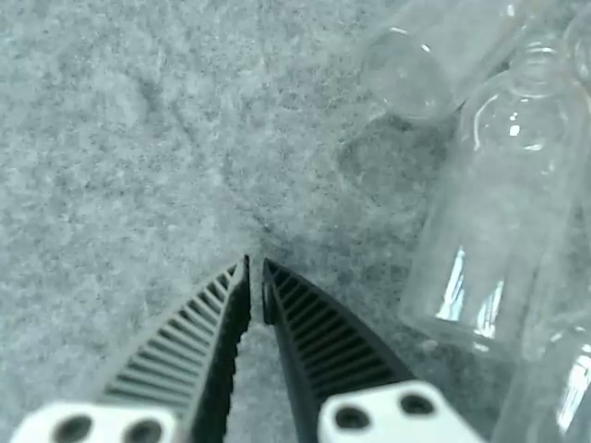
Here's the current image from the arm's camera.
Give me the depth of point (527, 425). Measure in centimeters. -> About 13 centimeters.
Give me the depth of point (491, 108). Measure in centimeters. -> About 15 centimeters.
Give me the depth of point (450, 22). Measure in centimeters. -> About 16 centimeters.
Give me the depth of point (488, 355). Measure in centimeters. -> About 14 centimeters.
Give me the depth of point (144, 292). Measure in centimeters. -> About 14 centimeters.
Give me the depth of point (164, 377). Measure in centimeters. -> About 9 centimeters.
